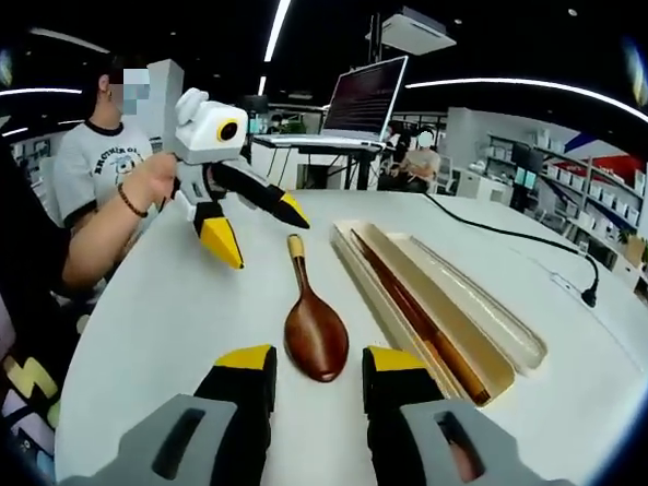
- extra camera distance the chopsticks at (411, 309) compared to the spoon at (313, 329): 3.0 centimeters
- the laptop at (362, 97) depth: 53.8 centimeters
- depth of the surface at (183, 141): 19.2 centimeters
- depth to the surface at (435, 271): 23.5 centimeters
